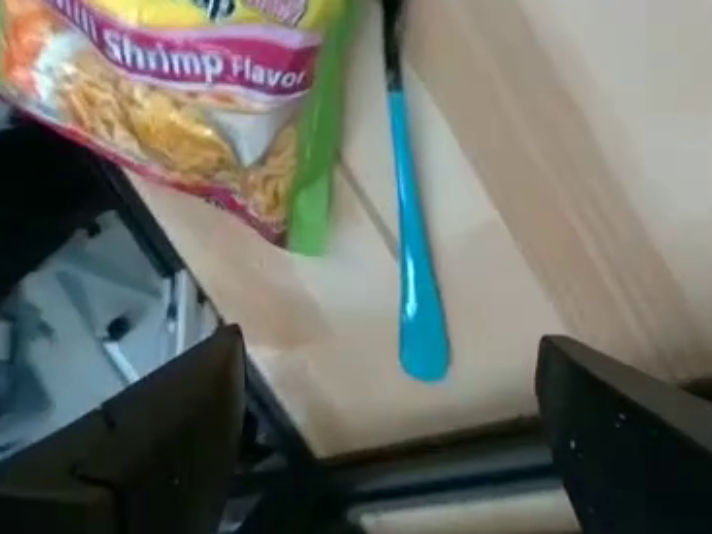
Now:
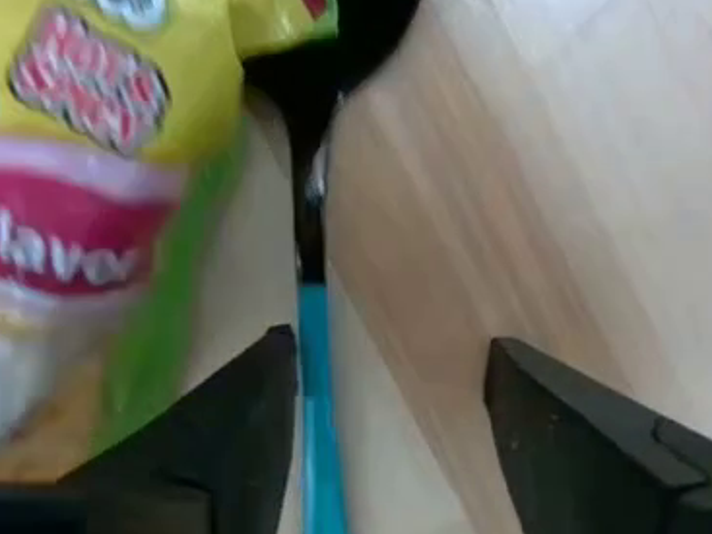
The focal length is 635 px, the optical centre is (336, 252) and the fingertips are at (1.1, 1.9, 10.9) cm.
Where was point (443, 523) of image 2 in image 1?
[484, 220]
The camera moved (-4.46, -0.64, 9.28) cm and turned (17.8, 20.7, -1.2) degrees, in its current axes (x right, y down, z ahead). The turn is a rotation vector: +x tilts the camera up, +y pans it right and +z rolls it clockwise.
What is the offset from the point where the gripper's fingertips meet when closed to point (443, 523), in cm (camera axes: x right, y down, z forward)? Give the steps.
Match in image 1: (484, 220)
Lens distortion: small
Without the rotation = (484, 220) rotated by (-17.8, -20.7, 1.2) degrees = (249, 423)
Disparity in x = 249 - 443 = -194 px
Pixels from centre = 249 - 336 = -87 px
Depth = (focal length * move right - pixels from centre * move ahead) / disparity = (635 * (-4.46) - (-87) * 9.28) / (-194) = (-2832.1 - (-807.36)) / (-194) = -2024.74 / (-194) = 10.4 cm
Right of the camera = (x - centre x) * depth / focal length = (443 - 336) * 10.4 / 635 = 1.8 cm
Down from the camera = (y - centre y) * depth / focal length = (523 - 252) * 10.4 / 635 = 4.4 cm
Offset = (right, down, depth) - fingertips = (1.8, 4.4, 10.4) - (1.1, 1.9, 10.9) = (0.7, 2.5, -0.5) cm
Is that point where the fingertips would close? no
